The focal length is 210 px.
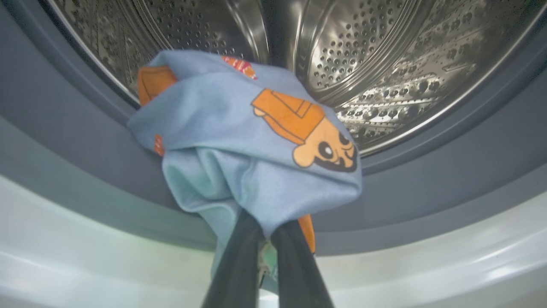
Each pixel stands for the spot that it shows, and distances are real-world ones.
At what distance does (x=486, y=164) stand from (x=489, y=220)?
42 mm

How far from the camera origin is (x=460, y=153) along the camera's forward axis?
0.131 metres

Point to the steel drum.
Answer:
(363, 56)

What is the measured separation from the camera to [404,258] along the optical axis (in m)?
0.156

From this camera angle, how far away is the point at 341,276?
0.541 feet

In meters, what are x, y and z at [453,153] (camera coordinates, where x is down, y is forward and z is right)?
(-0.007, 0.134, 0.119)

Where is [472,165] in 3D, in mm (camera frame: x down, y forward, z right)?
(1, 122, 121)

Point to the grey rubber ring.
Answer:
[64, 141]

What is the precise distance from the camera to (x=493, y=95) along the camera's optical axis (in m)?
0.132

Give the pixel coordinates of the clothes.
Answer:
[239, 141]

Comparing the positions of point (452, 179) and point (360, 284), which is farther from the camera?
point (360, 284)

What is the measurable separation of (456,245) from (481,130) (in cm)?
8.2

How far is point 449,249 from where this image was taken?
148 millimetres

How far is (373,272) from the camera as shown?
0.166 meters

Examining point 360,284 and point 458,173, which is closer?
point 458,173

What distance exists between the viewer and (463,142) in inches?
5.23

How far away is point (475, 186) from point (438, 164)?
0.026m

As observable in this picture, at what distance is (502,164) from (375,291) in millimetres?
128

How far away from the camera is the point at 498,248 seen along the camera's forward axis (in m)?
0.146
